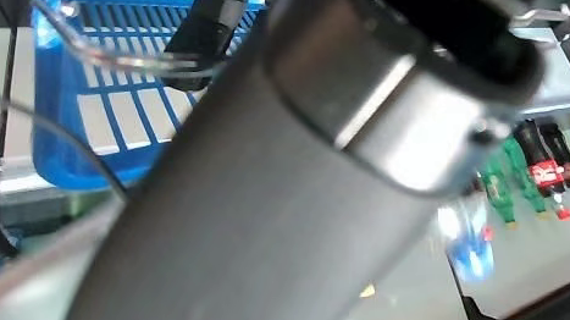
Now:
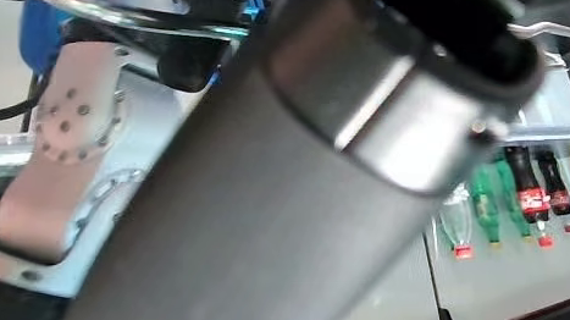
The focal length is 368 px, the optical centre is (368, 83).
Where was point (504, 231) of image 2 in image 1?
[519, 209]
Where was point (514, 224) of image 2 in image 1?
[528, 201]
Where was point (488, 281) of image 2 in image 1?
[509, 263]
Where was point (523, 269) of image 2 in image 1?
[541, 246]
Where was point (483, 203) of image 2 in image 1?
[494, 183]
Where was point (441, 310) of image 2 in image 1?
[464, 298]
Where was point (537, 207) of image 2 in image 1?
[551, 179]
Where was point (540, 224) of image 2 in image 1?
[556, 196]
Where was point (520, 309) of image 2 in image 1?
[544, 287]
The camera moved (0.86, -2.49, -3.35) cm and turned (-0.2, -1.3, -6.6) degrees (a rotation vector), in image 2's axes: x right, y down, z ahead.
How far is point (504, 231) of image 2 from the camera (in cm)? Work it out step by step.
In image 1: (519, 209)
Lens distortion: small
Corrected for the turn = (519, 209) rotated by (0.2, 1.3, 6.6) degrees = (513, 226)
Shift in x = 513 - 504 = 9 px, too small to triangulate
Estimated depth ≈ 106.1 cm
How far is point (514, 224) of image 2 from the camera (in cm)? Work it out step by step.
In image 1: (528, 201)
Lens distortion: small
Corrected for the turn = (528, 201) rotated by (0.2, 1.3, 6.6) degrees = (523, 219)
Shift in x = 523 - 514 = 9 px, too small to triangulate
Estimated depth ≈ 107.5 cm
